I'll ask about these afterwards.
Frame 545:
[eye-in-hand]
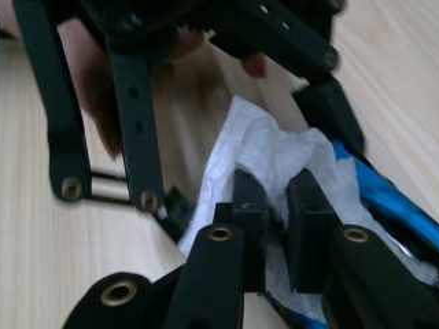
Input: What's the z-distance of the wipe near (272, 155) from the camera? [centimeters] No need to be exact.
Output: 8 centimetres
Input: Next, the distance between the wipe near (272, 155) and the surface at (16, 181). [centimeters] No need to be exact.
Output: 15 centimetres
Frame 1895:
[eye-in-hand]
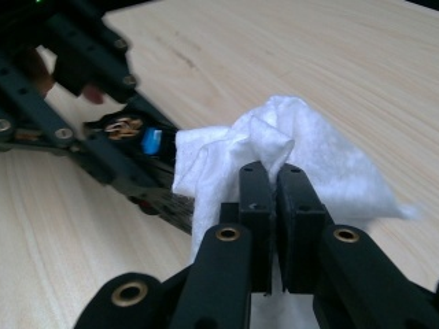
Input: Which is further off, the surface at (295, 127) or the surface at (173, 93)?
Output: The surface at (173, 93)
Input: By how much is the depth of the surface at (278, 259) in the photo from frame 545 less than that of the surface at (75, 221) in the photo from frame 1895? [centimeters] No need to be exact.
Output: 11 centimetres
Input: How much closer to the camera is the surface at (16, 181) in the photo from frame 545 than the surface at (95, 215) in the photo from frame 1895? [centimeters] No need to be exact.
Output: 3 centimetres
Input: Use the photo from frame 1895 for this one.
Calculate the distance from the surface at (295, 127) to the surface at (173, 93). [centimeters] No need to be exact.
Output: 19 centimetres
